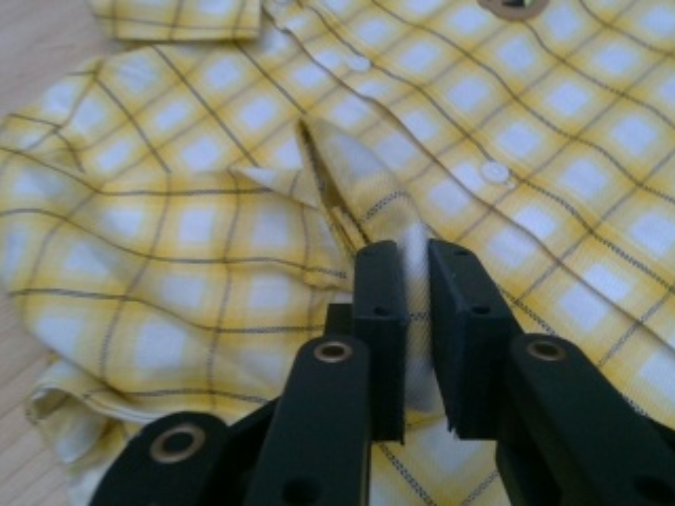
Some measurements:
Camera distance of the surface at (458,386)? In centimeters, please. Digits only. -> 7.9
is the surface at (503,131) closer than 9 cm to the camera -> No.
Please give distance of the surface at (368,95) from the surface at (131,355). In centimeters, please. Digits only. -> 13.5
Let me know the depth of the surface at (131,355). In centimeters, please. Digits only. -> 13.1
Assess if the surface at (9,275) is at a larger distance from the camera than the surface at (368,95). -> No.
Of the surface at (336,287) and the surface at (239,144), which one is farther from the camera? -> surface at (239,144)
